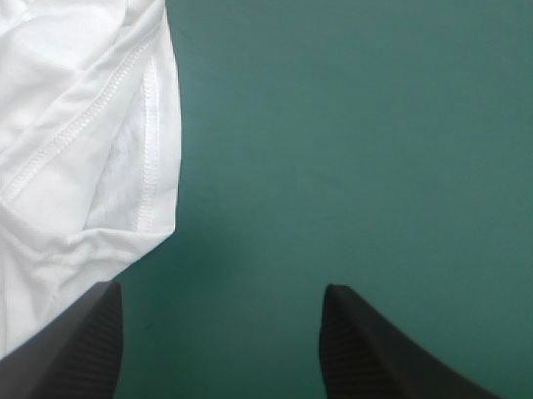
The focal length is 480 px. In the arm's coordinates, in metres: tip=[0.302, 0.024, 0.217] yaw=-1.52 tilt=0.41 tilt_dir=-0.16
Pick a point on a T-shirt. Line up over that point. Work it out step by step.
T-shirt: pixel (42, 122)
Going straight down, the gripper lands at: (194, 260)
Offset right in the picture ≈ -0.078 m
Offset up in the picture ≈ 0.069 m
Picture right, in the arm's axes = (cos(yaw), sin(yaw)) = (cos(-1.52), sin(-1.52)) = (0.051, -0.999)
Picture up, in the arm's axes = (-sin(yaw), cos(yaw)) = (0.999, 0.051)
Move = offset right × picture right + offset up × picture up = -0.078 × (0.051, -0.999) + 0.069 × (0.999, 0.051) = (0.065, 0.081) m
New position = tip + move = (0.302, 0.024) + (0.065, 0.081) = (0.367, 0.105) m
Length of the move = √(0.065² + 0.081²) = 0.104 m
Lined up before moving (within 0.02 m)? 0.104 ≥ 0.02, so no
